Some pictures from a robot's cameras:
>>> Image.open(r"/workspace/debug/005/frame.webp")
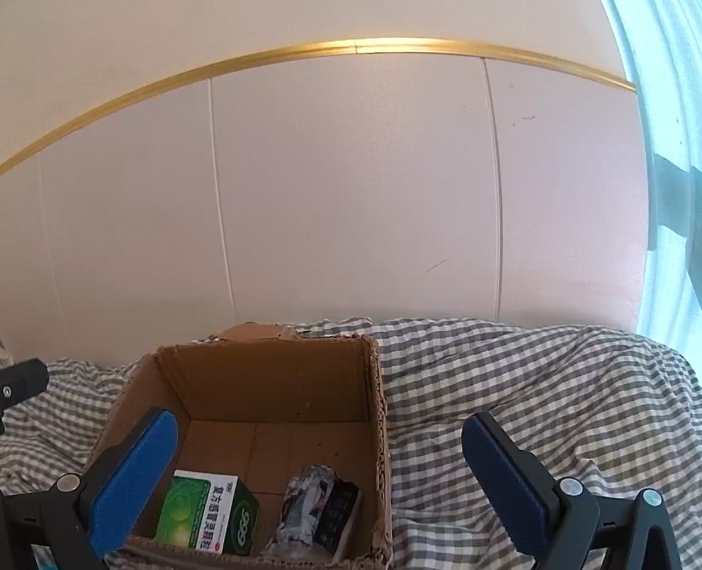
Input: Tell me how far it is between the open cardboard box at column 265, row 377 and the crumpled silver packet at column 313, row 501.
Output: Roughly 15.2cm
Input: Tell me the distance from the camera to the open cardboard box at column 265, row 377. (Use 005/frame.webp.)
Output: Roughly 37.5cm
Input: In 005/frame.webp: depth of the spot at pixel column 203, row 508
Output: Roughly 25.4cm
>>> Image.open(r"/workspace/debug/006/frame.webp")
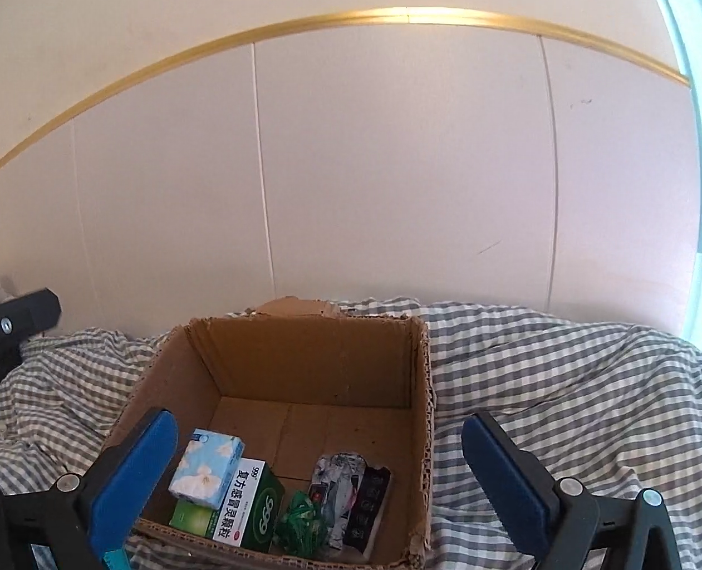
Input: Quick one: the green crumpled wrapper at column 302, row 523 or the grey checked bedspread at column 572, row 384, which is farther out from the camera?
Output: The grey checked bedspread
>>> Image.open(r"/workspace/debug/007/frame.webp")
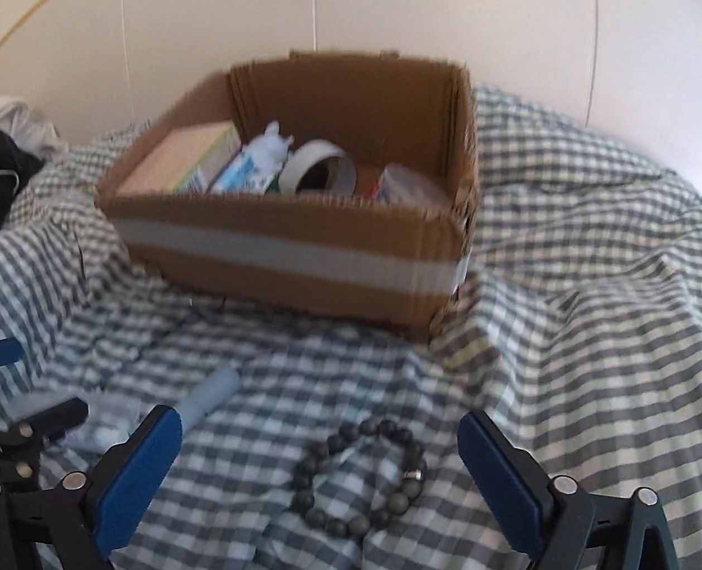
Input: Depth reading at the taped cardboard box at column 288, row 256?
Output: Roughly 20.9cm
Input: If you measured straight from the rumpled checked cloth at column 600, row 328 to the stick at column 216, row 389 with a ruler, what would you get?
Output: Roughly 27.6cm
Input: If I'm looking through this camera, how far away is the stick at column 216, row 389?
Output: Roughly 21.5cm
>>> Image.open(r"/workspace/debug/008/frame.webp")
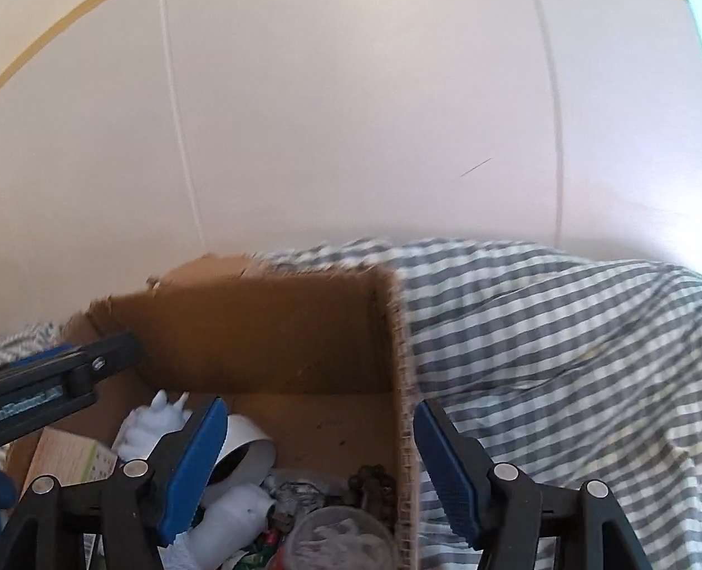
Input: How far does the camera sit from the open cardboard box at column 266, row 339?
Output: Roughly 25.4cm
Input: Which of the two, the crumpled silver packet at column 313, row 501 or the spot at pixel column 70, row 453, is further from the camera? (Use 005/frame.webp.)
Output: The spot at pixel column 70, row 453
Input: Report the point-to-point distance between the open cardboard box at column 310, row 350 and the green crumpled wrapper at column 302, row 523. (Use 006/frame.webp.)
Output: Roughly 17.8cm
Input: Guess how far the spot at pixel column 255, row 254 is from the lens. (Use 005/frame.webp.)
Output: Roughly 47.3cm
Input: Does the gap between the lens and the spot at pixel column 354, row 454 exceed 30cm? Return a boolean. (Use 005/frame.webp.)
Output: True
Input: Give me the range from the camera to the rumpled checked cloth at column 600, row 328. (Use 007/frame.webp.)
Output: Roughly 19.7cm
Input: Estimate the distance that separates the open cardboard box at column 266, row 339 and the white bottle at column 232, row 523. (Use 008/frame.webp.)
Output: Roughly 14.2cm
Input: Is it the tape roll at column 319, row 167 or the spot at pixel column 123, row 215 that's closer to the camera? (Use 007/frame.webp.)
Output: The spot at pixel column 123, row 215
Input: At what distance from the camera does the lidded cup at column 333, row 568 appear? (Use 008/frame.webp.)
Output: Roughly 12.6cm
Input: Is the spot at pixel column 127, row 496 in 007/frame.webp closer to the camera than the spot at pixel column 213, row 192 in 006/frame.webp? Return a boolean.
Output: True
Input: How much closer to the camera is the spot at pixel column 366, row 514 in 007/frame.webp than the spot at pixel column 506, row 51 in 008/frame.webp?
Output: 10.3cm
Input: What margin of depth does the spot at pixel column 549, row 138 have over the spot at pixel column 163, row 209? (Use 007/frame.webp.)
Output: Roughly 11.2cm
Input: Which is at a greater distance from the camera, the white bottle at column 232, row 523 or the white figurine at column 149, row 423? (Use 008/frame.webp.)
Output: The white figurine
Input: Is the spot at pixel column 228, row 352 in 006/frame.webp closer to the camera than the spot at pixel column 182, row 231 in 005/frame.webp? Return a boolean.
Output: True
